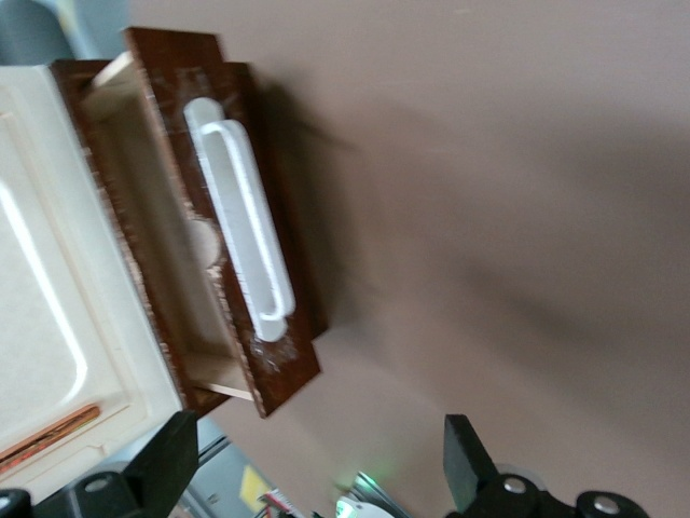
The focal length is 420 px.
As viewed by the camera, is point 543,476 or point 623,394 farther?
point 543,476

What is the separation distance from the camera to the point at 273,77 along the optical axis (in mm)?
477

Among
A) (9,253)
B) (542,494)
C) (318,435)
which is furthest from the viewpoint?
(318,435)

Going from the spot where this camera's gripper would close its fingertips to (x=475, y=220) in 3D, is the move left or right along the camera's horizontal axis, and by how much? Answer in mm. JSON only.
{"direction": "right", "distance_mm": 131}

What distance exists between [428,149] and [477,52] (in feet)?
0.29

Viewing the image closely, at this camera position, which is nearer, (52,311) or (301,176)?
(52,311)

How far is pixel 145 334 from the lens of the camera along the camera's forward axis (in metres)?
0.40

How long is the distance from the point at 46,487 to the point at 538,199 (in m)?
0.47

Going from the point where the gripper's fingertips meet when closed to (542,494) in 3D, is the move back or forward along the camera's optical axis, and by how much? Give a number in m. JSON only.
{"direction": "back", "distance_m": 0.062}

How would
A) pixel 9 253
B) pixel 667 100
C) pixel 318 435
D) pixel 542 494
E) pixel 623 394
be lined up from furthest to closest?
pixel 318 435 → pixel 623 394 → pixel 9 253 → pixel 667 100 → pixel 542 494

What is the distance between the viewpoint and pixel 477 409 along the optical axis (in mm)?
472

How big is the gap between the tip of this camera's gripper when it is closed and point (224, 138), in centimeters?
24.4

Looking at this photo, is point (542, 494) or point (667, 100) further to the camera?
point (667, 100)

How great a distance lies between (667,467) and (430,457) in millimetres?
264

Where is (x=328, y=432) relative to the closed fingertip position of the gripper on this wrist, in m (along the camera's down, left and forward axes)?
(0.223, 0.021, 0.524)

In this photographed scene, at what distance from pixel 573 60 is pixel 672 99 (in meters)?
0.07

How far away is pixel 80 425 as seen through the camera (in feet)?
1.18

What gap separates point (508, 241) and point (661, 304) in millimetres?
124

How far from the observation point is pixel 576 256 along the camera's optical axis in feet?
1.13

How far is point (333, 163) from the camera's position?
469 mm

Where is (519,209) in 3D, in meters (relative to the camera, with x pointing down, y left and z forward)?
(-0.048, -0.147, 0.360)

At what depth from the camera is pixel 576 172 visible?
1.057 feet

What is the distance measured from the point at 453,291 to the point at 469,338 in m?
0.05

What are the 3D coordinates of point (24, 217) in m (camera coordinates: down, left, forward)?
(-0.039, 0.262, 0.336)

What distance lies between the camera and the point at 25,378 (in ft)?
1.09

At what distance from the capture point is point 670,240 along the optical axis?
0.986 ft

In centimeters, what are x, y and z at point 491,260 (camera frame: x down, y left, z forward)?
(-0.4, -13.5, 39.4)
